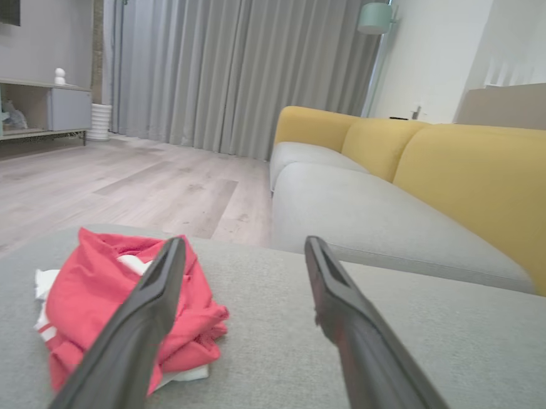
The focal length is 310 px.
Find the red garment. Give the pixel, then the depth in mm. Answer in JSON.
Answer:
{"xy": [105, 296], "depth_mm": 233}

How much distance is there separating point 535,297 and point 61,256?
0.72m

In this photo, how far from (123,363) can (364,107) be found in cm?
386.0

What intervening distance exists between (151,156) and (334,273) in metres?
2.87

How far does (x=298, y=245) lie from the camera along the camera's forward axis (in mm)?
705

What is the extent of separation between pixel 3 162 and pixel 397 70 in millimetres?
3093

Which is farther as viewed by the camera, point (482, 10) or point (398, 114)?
point (398, 114)

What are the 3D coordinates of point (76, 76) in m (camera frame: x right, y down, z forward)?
(-1.900, -1.250, 2.833)

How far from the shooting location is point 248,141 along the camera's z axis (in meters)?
3.68

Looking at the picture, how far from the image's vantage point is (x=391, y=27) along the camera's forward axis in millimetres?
3200

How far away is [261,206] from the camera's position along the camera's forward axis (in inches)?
76.22

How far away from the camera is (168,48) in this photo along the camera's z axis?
339.3cm

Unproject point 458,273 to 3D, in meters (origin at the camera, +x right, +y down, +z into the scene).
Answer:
(0.405, 0.153, 0.697)

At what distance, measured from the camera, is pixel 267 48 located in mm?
3432

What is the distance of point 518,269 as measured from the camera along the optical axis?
2.495 feet

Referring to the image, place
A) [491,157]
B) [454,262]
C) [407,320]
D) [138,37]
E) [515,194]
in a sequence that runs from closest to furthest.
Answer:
[407,320] < [454,262] < [515,194] < [491,157] < [138,37]

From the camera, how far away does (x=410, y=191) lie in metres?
1.49

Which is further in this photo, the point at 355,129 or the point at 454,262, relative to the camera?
the point at 355,129
